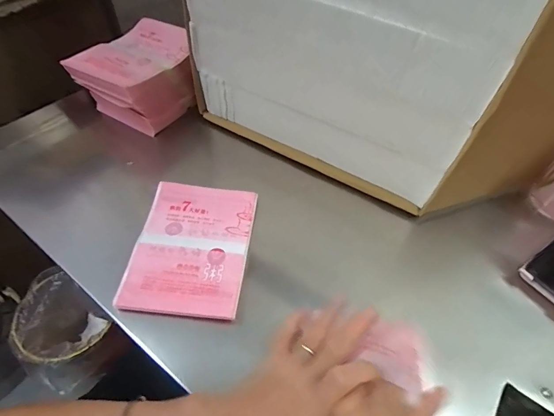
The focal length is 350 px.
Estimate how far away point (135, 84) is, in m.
0.49
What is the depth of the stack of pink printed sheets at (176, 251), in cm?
39.6
